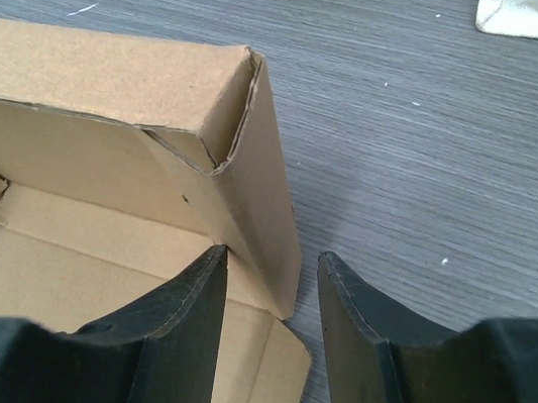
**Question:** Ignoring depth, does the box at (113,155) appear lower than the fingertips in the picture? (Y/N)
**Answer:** N.

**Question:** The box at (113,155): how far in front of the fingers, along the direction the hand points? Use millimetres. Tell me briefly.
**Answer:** The along-axis distance from the fingertips to the box at (113,155) works out to 19 mm.

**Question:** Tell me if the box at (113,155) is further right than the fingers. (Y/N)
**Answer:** N

